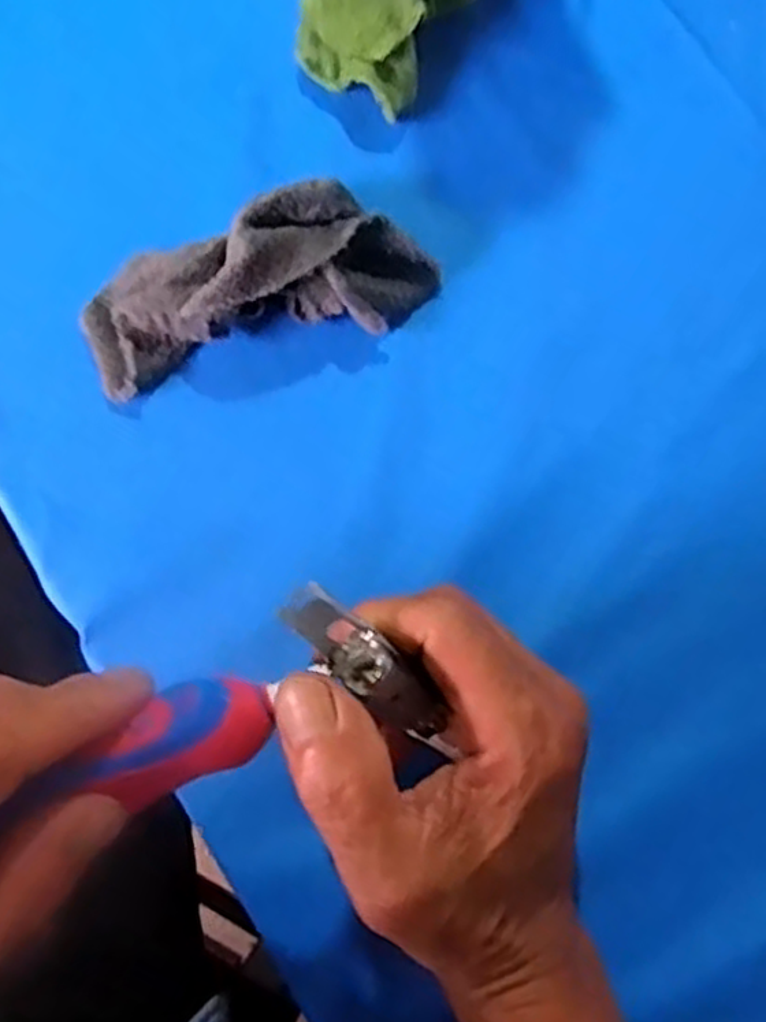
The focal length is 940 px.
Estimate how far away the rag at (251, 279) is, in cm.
39.0
